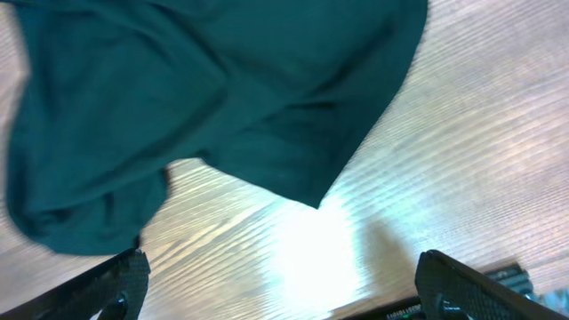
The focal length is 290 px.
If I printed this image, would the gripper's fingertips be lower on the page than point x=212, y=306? No.
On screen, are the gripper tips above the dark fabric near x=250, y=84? No.
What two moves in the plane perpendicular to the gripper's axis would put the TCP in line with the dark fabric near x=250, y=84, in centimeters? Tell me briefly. Jog 3.5 cm to the left and 1.6 cm up.
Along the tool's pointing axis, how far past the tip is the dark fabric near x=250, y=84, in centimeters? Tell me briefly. Looks like 23.8 cm.
